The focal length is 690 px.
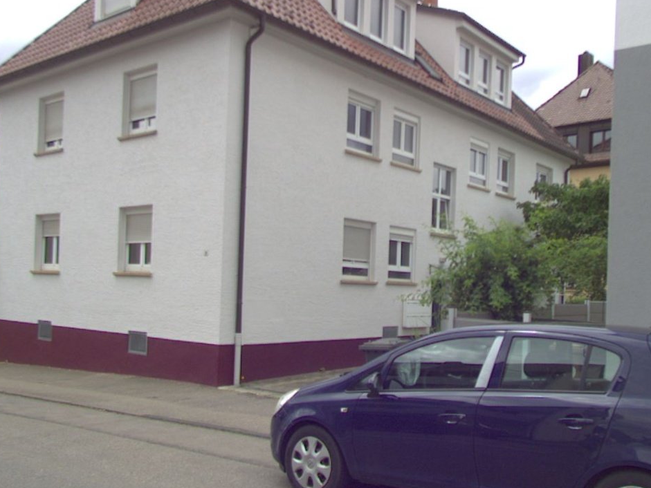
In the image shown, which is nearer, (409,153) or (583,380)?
(583,380)

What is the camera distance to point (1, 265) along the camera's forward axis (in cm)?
1861

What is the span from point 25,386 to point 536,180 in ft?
57.2

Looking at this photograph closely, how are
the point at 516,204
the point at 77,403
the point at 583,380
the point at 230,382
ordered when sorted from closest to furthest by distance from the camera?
the point at 583,380 < the point at 77,403 < the point at 230,382 < the point at 516,204

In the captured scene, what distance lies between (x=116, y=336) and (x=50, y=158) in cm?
506

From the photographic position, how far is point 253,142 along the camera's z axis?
1353 centimetres

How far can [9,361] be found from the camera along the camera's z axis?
18.1 m

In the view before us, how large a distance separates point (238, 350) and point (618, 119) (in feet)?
25.4

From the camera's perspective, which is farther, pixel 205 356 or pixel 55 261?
pixel 55 261

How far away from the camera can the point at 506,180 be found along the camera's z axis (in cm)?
2233

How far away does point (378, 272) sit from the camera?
16.6 meters

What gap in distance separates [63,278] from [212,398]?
6.72m

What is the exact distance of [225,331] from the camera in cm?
1286

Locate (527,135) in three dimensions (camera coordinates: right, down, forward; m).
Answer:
(6.37, -3.30, 21.85)

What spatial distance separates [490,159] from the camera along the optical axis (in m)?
21.0

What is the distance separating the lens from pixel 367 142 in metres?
16.6

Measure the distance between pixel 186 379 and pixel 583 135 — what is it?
79.4 ft

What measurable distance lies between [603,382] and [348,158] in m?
12.0

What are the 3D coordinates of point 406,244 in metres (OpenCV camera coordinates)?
(2.13, 0.01, 18.07)

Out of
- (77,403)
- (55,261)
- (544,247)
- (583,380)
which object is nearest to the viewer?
(583,380)

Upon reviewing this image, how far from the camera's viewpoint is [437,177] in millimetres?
18936

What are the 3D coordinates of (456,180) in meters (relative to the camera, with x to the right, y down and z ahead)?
(3.70, -1.74, 19.45)

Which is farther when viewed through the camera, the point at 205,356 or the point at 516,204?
the point at 516,204
